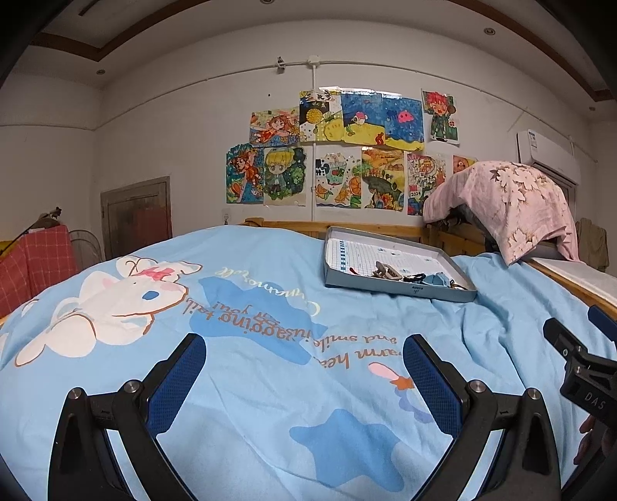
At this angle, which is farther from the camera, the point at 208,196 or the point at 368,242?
the point at 208,196

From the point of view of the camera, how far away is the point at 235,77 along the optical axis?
1130 mm

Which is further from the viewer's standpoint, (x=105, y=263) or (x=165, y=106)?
(x=165, y=106)

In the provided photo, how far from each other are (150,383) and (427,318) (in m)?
0.389

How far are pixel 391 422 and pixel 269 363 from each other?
0.132m

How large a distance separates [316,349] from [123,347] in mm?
223

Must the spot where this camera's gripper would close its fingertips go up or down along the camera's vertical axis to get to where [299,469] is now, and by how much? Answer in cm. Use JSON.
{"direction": "down", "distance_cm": 10.5}

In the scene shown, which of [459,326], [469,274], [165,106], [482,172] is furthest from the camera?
[165,106]

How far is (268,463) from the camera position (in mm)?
124

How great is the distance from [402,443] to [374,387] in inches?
2.69

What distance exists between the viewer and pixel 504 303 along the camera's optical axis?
327mm

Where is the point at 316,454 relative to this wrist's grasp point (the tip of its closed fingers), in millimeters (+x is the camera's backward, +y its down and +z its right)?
(-6, 101, 9)

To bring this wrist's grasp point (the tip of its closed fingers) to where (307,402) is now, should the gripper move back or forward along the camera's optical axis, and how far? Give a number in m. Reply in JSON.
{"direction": "forward", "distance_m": 0.057}

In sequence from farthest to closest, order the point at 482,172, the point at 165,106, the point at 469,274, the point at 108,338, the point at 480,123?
1. the point at 165,106
2. the point at 480,123
3. the point at 482,172
4. the point at 469,274
5. the point at 108,338

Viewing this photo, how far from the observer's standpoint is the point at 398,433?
0.142 meters

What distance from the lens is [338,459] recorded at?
13.1 centimetres

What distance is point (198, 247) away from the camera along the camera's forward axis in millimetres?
481

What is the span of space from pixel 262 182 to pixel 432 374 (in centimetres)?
138.6

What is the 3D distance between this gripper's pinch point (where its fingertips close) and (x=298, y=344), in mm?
154

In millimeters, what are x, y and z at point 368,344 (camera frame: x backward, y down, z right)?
(-277, 92, 79)

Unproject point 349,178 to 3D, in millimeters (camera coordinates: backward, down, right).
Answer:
(-1249, -508, 249)

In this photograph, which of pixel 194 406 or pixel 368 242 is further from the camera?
pixel 368 242

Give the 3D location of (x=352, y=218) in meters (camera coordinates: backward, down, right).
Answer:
(-1.311, -0.290, 0.270)

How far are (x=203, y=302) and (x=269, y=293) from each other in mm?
114

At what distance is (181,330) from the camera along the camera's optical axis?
23.1cm

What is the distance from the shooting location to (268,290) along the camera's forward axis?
0.383m

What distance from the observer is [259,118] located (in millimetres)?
1204
